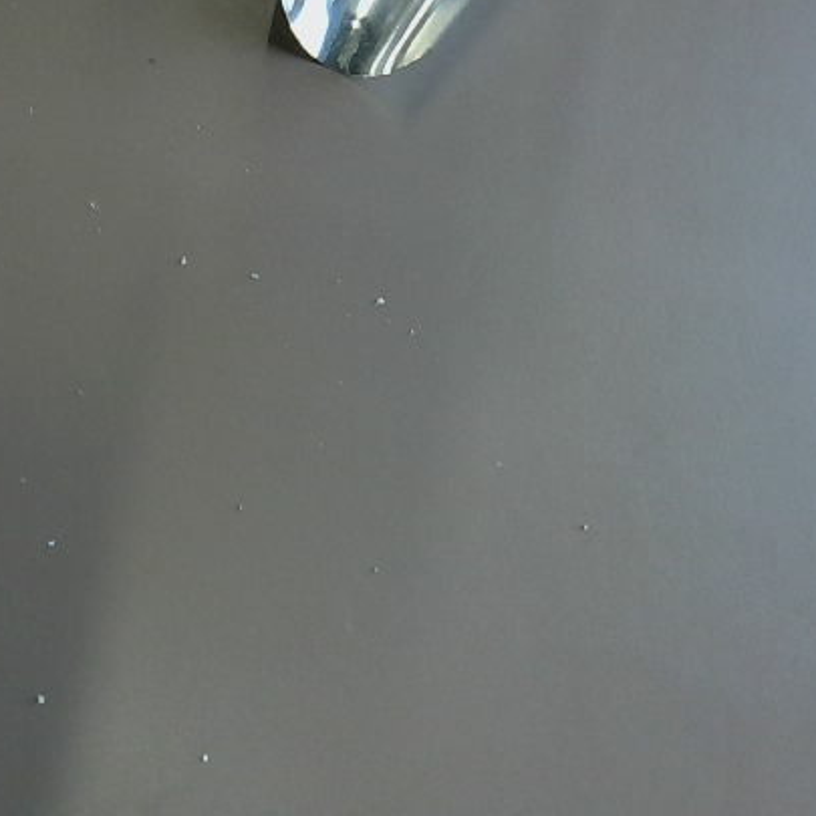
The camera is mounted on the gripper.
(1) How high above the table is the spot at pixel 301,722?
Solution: Relative to the table, the height of the spot at pixel 301,722 is 0 mm.
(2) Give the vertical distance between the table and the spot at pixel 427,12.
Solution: Measured up from the table, the spot at pixel 427,12 is at 20 mm.
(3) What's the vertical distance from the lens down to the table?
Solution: The camera is 369 mm above the table.
